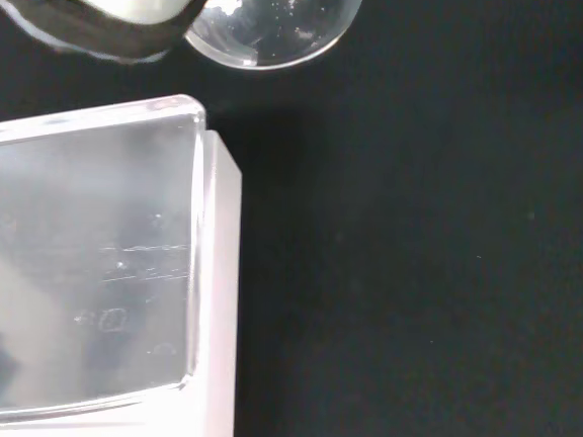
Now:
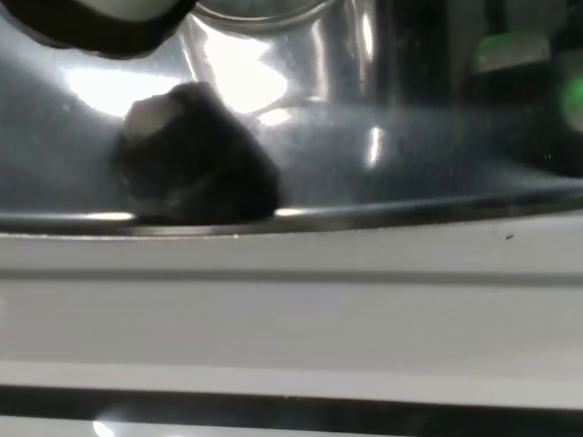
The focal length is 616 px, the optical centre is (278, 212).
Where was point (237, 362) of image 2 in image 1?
out of view
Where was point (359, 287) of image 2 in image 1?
[63, 432]
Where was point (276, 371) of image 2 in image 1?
out of view
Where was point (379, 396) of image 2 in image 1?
out of view
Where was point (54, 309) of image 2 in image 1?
out of view
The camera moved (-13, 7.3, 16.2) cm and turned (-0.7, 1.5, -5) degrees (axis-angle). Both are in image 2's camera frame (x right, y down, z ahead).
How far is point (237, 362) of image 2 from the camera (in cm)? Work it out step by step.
Match in image 1: out of view, so can't triangulate
Depth ~ 11.9 cm
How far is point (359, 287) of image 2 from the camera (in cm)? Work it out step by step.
Match in image 1: (63, 432)
Lens distortion: small
Without the rotation = (63, 432) rotated by (0.7, -1.5, 5) degrees = (27, 405)
Shift in x = 27 - 359 = -332 px
Pixels from centre = 27 - 278 = -251 px
Depth = (focal length * move right - pixels from centre * move ahead) / shift = (616 * (-13) - (-251) * 16.2) / (-332) = (-8008 - (-4066.2)) / (-332) = -3941.8 / (-332) = 11.9 cm
